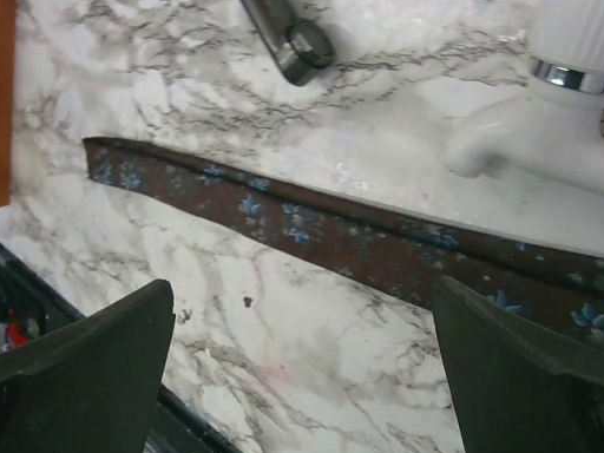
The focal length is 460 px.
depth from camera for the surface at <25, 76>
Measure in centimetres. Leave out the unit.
45.3

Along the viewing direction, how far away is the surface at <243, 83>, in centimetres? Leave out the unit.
27.4

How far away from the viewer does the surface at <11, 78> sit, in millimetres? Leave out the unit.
467

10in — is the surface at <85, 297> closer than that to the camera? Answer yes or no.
No.

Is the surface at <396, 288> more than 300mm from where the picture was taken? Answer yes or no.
No.

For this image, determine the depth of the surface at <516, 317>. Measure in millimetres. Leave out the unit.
102

